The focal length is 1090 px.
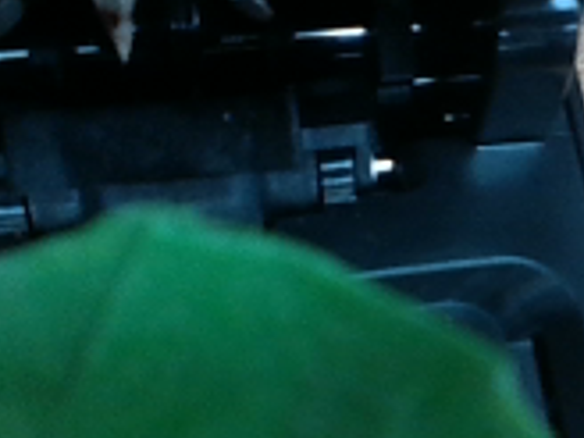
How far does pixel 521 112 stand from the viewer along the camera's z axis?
5.76 inches

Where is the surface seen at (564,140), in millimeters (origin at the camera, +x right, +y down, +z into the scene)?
(39, -11, 153)

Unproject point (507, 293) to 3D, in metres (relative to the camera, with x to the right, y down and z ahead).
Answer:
(0.030, 0.010, 0.149)

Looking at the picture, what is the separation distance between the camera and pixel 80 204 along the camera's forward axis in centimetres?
14.6

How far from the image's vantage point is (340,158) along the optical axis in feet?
0.481

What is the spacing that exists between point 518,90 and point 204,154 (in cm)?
4.6

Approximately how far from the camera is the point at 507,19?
133 millimetres

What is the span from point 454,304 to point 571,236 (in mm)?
19

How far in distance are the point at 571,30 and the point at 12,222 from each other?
3.00 inches

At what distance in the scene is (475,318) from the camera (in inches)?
5.98

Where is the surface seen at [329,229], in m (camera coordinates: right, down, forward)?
(0.005, 0.001, 0.148)

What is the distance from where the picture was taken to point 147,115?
0.120 meters

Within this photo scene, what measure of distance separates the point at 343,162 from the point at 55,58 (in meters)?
0.042

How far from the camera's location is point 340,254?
14.7 centimetres

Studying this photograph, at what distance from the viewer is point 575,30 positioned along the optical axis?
5.35 inches

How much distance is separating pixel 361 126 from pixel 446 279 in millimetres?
24

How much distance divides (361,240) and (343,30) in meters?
0.031

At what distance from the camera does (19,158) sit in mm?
119
